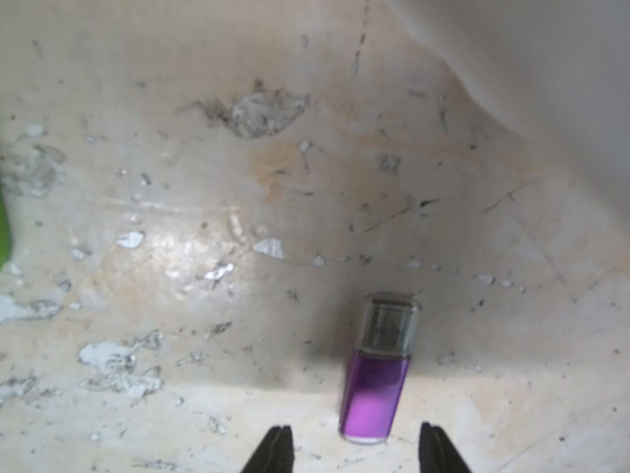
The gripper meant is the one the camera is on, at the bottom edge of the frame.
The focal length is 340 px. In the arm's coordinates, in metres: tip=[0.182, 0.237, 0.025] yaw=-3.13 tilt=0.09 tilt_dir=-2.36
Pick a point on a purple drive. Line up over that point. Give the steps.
Purple drive: at (383, 350)
Going straight down, the gripper lands at: (343, 412)
Error right in the image ≈ 0.011 m
Error up in the image ≈ 0.022 m
Image right, in the arm's axes = (cos(yaw), sin(yaw)) = (cos(-3.13), sin(-3.13)) = (-1.000, -0.012)
Image up, in the arm's axes = (-sin(yaw), cos(yaw)) = (0.012, -1.000)
Move = error right × image right + error up × image up = 0.011 × (-1.000, -0.012) + 0.022 × (0.012, -1.000) = (-0.011, -0.022) m
New position = tip + move = (0.182, 0.237) + (-0.011, -0.022) = (0.171, 0.215) m
Distance to move = √((-0.011)² + (-0.022)²) = 0.025 m
Already lined up (within 0.02 m)? 0.025 ≥ 0.02, so no
